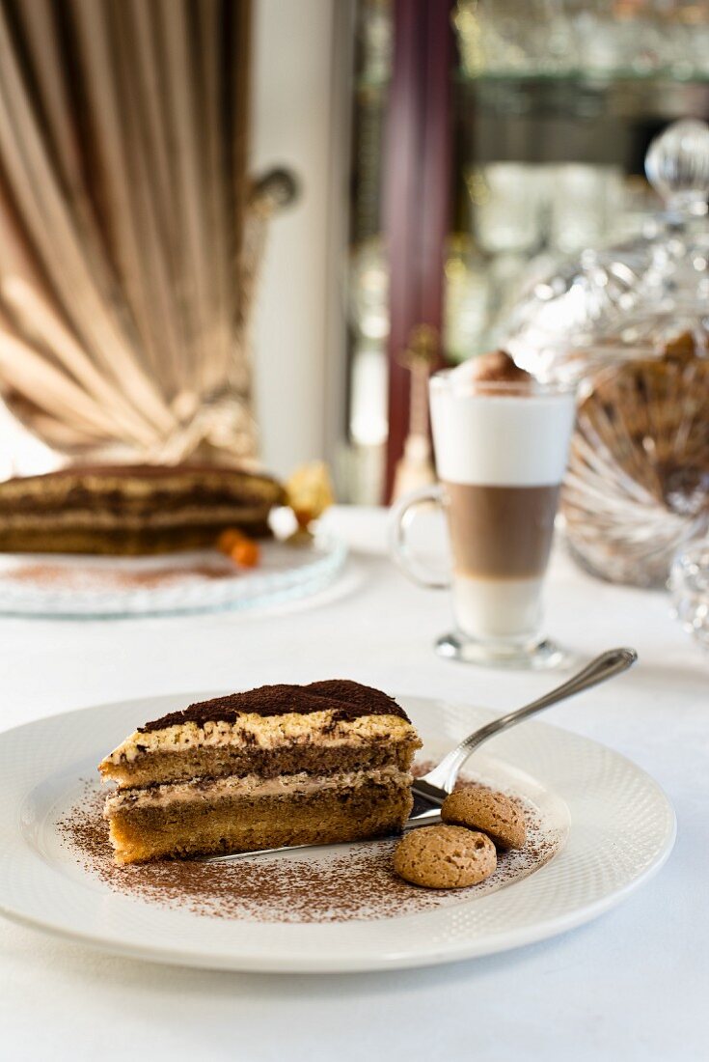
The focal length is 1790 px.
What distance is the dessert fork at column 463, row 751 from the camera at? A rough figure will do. 0.65 meters.
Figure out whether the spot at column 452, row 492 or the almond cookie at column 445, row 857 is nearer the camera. The almond cookie at column 445, row 857.
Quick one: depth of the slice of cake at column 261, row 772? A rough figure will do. 0.62 meters.
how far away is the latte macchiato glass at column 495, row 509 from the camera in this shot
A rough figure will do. 0.85 meters.
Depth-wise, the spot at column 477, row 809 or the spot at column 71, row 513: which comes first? The spot at column 477, row 809.
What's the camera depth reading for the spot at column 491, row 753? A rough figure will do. 0.66 meters.
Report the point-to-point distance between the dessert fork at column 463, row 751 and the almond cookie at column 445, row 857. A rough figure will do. 0.09 meters.
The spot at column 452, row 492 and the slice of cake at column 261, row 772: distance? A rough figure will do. 0.28 meters.
